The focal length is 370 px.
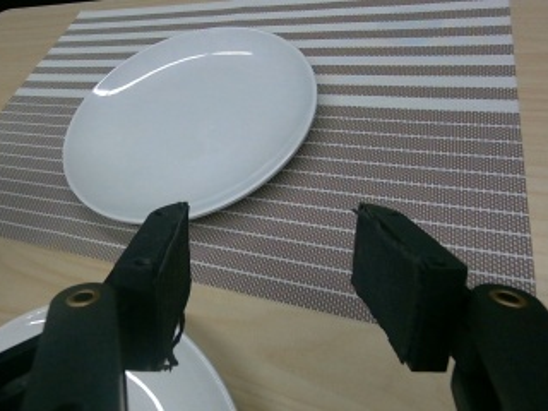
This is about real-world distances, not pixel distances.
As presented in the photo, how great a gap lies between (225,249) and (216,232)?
14 mm

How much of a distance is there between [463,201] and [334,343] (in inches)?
4.29

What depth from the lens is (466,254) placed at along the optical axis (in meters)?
0.204

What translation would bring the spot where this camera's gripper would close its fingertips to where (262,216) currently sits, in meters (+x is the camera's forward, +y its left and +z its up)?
(0.124, 0.006, -0.001)

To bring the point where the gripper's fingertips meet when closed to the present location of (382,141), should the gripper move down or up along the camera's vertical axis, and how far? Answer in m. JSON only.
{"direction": "up", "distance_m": 0.049}

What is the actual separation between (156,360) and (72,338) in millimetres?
21

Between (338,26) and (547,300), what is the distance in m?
0.257

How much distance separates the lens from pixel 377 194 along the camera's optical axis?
9.14 inches

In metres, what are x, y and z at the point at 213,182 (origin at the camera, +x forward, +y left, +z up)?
(0.254, 0.042, 0.016)

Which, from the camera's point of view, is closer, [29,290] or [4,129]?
[29,290]

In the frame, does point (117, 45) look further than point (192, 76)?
Yes

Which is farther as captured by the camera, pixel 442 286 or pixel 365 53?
pixel 365 53

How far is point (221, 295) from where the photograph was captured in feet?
0.698

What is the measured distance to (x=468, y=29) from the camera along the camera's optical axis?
11.73 inches

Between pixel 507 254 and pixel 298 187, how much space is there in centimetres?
11.8

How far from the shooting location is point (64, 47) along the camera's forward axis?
0.405 meters

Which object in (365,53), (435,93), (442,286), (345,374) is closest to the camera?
(442,286)

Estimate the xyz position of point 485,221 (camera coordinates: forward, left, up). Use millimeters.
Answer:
(212, -114, -9)

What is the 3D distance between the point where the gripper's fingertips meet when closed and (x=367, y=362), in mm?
109

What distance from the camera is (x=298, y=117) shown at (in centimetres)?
26.2

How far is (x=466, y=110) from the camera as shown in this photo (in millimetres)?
256

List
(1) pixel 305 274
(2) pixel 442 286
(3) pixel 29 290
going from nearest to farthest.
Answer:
1. (2) pixel 442 286
2. (1) pixel 305 274
3. (3) pixel 29 290

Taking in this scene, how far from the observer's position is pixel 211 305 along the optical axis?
0.211m

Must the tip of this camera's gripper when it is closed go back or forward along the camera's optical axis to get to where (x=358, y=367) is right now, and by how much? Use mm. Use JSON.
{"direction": "forward", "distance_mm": 70}

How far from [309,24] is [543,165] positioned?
218 millimetres

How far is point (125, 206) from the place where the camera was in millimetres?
246

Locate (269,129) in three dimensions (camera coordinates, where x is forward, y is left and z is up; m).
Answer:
(0.271, 0.004, 0.055)
